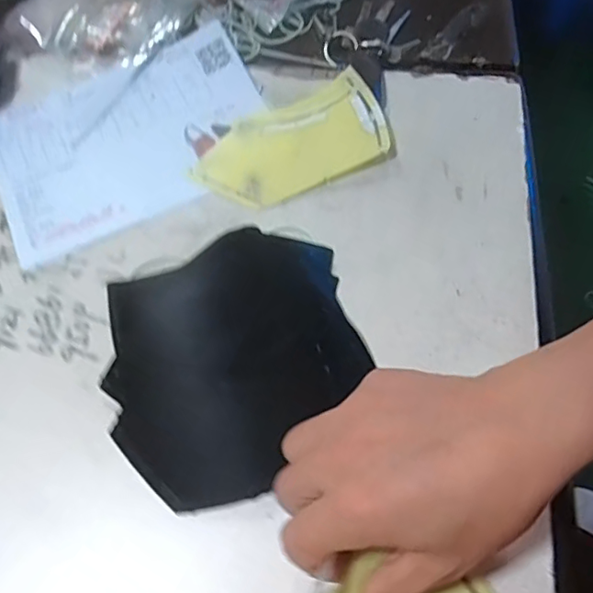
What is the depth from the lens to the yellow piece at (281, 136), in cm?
41.8
